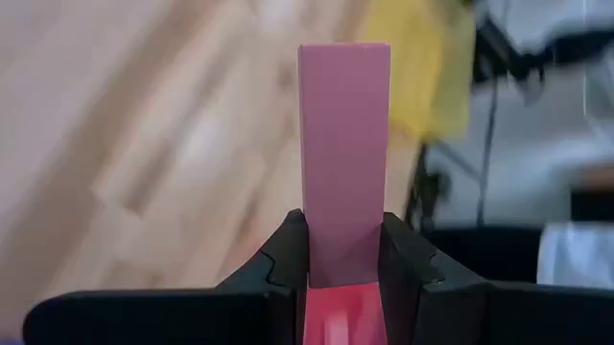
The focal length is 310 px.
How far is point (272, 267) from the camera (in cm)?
6.7
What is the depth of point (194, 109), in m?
0.33
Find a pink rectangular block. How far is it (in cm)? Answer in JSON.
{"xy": [343, 70], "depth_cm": 8.4}
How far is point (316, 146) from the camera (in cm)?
9.0
